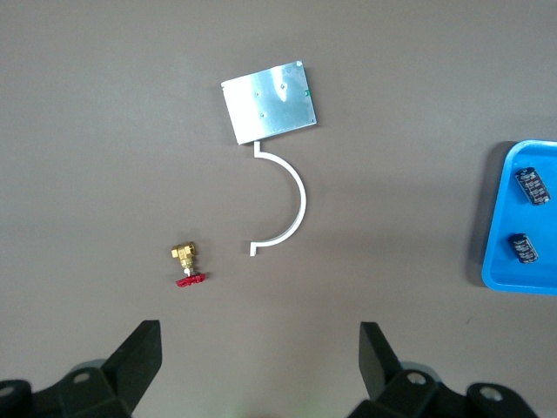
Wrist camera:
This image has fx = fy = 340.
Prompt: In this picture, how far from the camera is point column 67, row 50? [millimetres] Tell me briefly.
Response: Seen from the camera, point column 67, row 50 lies at a depth of 551 mm.

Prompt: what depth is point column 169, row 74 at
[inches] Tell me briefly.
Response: Point column 169, row 74 sits 21.9 in from the camera.

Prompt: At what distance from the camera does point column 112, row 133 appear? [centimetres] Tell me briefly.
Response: Seen from the camera, point column 112, row 133 lies at a depth of 57.7 cm.

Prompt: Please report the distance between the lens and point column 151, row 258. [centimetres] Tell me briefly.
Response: Point column 151, row 258 appears at a camera distance of 62.1 cm.

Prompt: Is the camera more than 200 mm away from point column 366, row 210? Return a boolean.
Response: true

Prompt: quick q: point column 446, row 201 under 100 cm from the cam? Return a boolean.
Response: true

